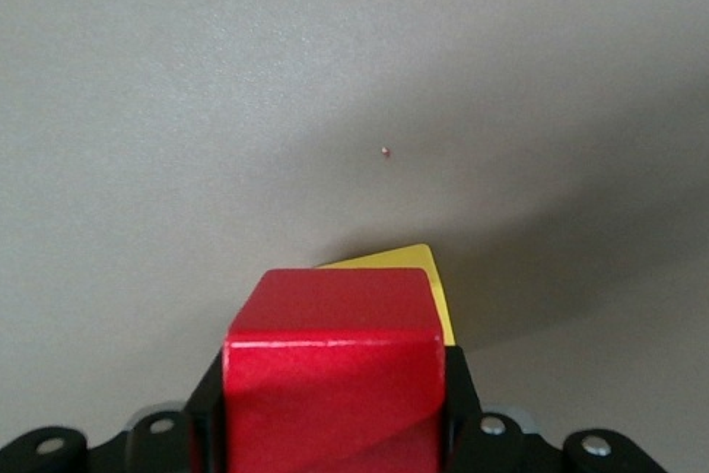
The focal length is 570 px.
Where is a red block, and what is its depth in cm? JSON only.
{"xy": [331, 351], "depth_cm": 12.4}
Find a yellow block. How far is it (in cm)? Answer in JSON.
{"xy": [419, 257], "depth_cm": 21.4}
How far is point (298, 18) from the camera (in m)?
0.208
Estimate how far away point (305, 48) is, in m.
0.209
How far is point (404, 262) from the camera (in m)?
0.214
